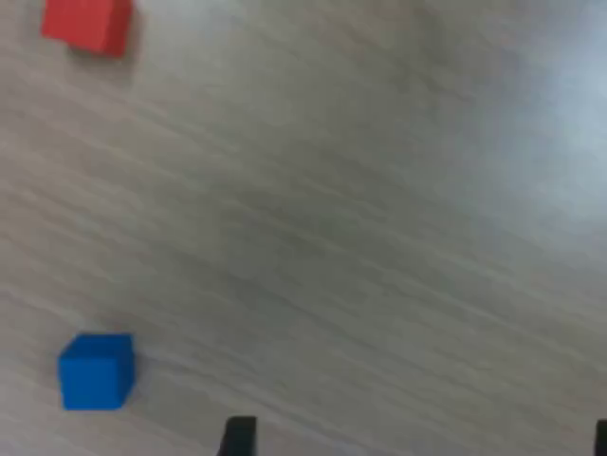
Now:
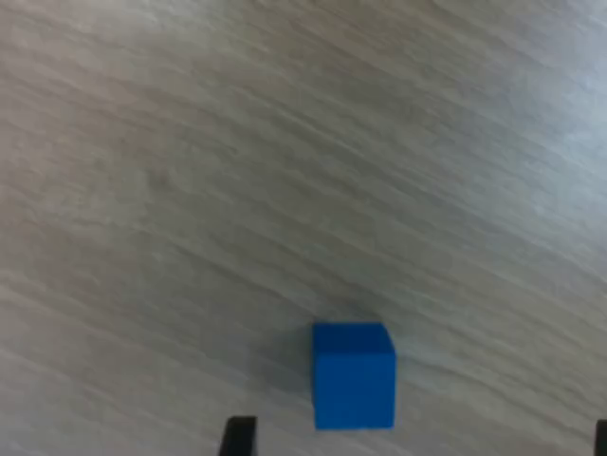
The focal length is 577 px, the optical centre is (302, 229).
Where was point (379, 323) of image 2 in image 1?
[128, 334]
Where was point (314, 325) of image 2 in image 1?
[83, 335]
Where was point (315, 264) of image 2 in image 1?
[80, 290]
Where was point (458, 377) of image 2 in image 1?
[195, 373]
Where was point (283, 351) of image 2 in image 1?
[62, 353]
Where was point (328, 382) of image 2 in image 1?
[70, 377]
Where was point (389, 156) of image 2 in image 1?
[128, 213]
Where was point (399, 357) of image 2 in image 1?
[150, 358]
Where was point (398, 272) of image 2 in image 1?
[144, 296]
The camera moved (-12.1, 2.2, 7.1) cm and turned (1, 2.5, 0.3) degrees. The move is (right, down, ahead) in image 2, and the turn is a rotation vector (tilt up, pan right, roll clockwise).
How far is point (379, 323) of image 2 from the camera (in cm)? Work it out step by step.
In image 1: (128, 334)
Lens distortion: small
With the camera's turn undone = (128, 334) rotated by (-1, -2.5, -0.3) degrees = (100, 347)
Shift in x = 100 - 379 = -279 px
Pixels from centre = 100 - 302 = -202 px
Depth = (focal length × move right - pixels from centre × move ahead) / shift = (577 × (-12.1) - (-202) × 7.1) / (-279) = (-6981.7 - (-1434.2)) / (-279) = -5547.5 / (-279) = 19.9 cm
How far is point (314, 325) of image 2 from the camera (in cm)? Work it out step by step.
In image 1: (83, 335)
Lens distortion: small
With the camera's turn undone = (83, 335) rotated by (-1, -2.5, -0.3) degrees = (53, 349)
Shift in x = 53 - 314 = -261 px
Pixels from centre = 53 - 302 = -249 px
Depth = (focal length × move right - pixels from centre × move ahead) / shift = (577 × (-12.1) - (-249) × 7.1) / (-261) = (-6981.7 - (-1767.9)) / (-261) = -5213.8 / (-261) = 20.0 cm
